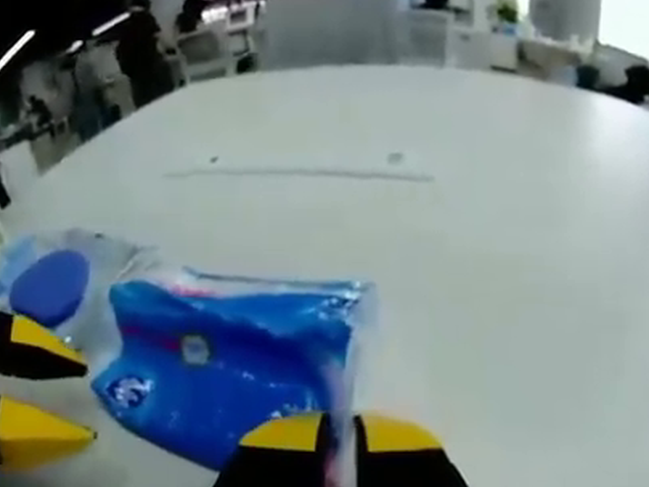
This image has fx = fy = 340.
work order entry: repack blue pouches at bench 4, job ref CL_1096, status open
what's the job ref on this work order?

the job ref is CL_1096.

How much distance separates the camera from the spot @ x=227, y=362?

Around 14.3 centimeters.

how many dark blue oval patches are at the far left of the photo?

just one

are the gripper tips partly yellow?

yes, the tips are yellow and black.

Can you tell how far point x=230, y=55 is from the camera?

225.2 centimeters.

So how far away from us is the white tabletop @ x=577, y=277 in this picture?

The depth is 17.4 centimeters.

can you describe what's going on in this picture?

a gripper with yellow and black tips is working over a big white surface, next to a shiny blue plastic package. more clear and blue plastic sits off to the left. the background looks like an office, with chairs, desks and people.

